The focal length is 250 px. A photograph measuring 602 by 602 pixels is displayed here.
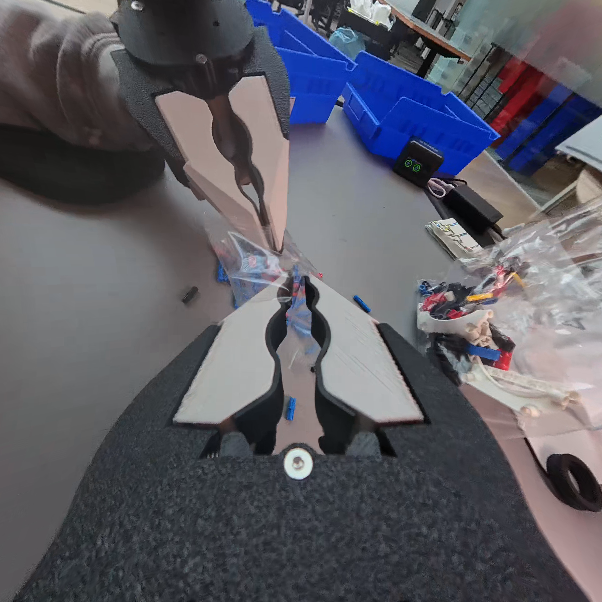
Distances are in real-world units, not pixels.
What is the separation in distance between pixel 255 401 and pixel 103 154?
304mm

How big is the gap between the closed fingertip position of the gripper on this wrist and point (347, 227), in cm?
22.4

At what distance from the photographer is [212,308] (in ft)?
0.708

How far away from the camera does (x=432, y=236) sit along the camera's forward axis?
16.39 inches

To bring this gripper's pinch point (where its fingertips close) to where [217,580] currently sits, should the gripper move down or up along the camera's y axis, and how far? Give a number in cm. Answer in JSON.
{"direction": "down", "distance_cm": 5.6}

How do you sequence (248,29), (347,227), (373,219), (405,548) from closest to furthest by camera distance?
1. (405,548)
2. (248,29)
3. (347,227)
4. (373,219)

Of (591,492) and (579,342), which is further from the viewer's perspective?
(591,492)

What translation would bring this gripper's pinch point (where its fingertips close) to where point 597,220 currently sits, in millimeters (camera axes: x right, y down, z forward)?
(233, -49, 46)

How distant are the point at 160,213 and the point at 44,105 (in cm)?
11.1

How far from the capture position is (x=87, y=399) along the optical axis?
155 millimetres

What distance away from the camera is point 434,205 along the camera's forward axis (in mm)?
483

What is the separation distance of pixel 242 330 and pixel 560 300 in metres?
0.274

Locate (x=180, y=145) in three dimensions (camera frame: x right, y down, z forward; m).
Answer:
(-0.064, -0.083, 0.134)

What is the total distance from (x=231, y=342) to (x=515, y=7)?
621.9 cm

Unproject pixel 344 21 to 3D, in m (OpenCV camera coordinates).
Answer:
(0.317, -2.056, 1.855)

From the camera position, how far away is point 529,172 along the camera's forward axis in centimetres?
383.7

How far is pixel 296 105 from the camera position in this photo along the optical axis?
43.7cm

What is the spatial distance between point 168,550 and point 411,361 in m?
0.072

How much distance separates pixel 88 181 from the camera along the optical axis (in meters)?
0.225

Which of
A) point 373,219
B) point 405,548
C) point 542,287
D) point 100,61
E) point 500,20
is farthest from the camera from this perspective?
point 500,20

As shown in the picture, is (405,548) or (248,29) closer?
(405,548)

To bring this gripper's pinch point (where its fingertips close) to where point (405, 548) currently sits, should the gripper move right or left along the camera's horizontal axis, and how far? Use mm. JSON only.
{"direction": "right", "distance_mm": 17}

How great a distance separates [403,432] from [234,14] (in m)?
0.220

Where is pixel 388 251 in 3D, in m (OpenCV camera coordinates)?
(0.120, -0.068, 0.349)

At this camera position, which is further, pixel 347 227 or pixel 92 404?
pixel 347 227

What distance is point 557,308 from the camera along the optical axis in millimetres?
219

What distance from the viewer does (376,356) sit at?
0.270ft
